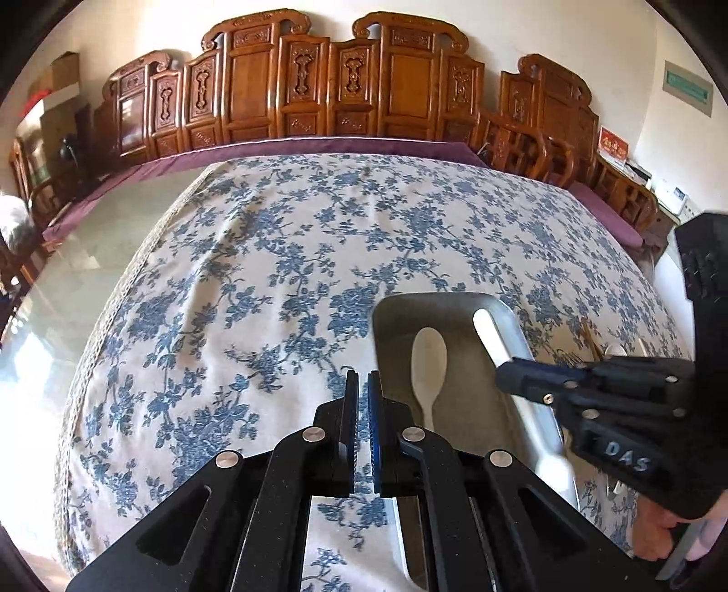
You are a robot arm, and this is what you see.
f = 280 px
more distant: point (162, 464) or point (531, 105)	Point (531, 105)
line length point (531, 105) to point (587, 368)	149.8 cm
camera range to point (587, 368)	11.9 cm
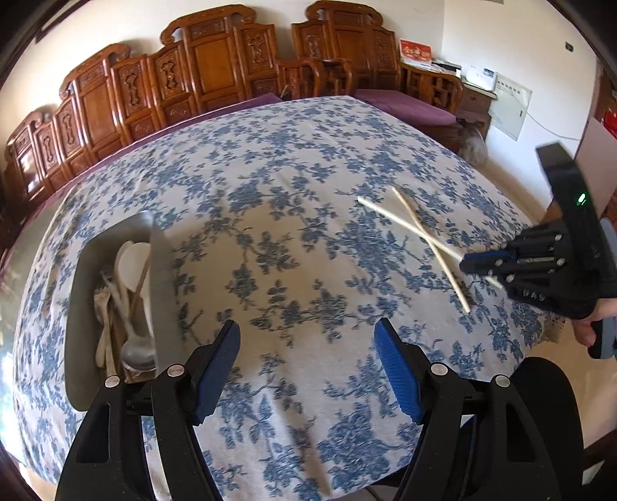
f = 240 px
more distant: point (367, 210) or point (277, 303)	Point (367, 210)
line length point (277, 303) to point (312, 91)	86.7 cm
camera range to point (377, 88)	116.4 cm
